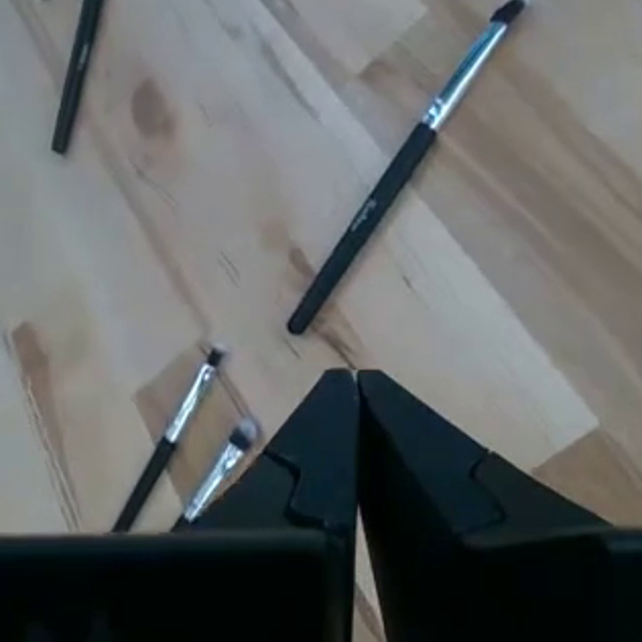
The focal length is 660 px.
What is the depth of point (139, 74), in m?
0.290
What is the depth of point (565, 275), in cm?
19.5
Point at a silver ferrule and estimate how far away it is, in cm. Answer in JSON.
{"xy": [447, 98], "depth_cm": 22.0}
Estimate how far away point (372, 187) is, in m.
0.229
